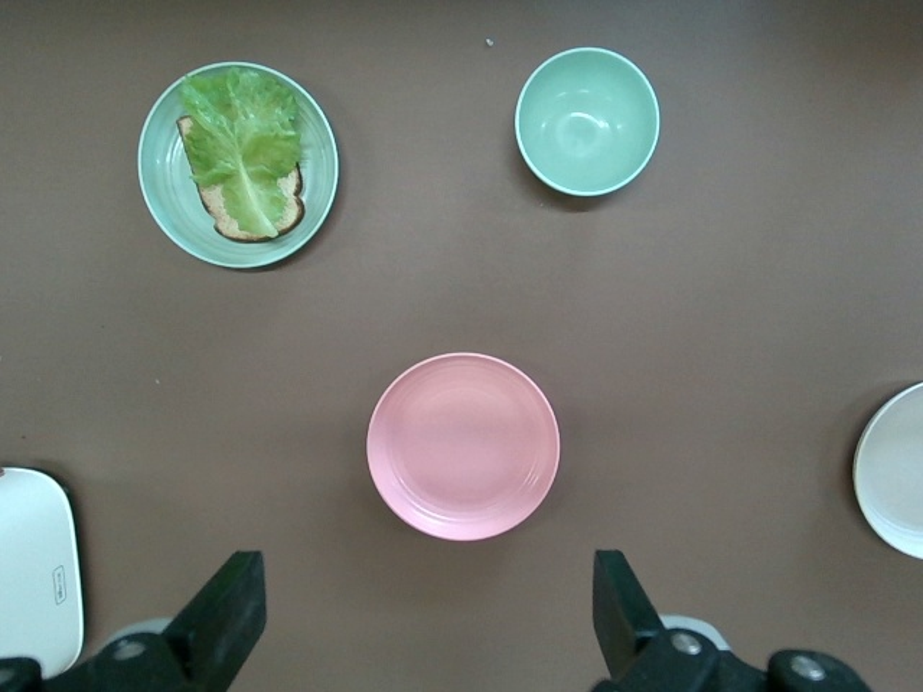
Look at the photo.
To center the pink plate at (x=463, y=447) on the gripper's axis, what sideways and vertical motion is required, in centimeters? 0.7 centimeters right / 7.7 centimeters down.
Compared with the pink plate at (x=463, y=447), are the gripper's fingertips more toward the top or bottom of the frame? Bottom.
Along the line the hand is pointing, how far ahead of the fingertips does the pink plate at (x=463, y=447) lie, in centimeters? Approx. 42.8 centimeters.
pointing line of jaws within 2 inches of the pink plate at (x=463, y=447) No
